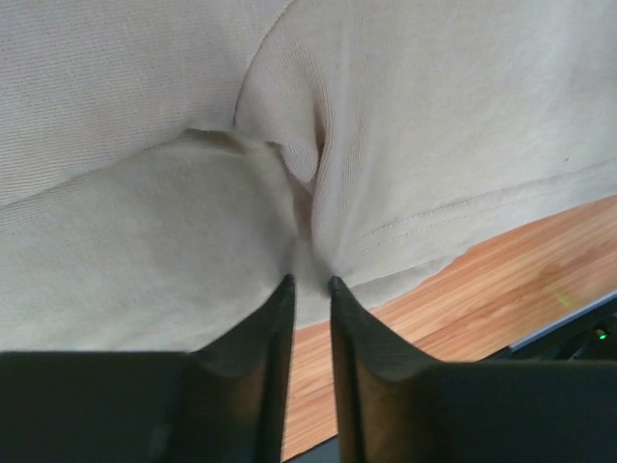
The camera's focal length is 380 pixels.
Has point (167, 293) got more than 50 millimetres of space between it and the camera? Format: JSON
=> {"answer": true}
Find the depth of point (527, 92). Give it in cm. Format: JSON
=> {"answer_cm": 13.1}
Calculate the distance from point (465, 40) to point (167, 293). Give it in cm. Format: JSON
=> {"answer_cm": 12.5}
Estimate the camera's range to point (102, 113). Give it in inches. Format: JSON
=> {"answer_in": 3.5}
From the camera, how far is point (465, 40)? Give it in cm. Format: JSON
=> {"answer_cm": 11.2}
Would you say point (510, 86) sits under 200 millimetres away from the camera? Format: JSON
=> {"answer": true}
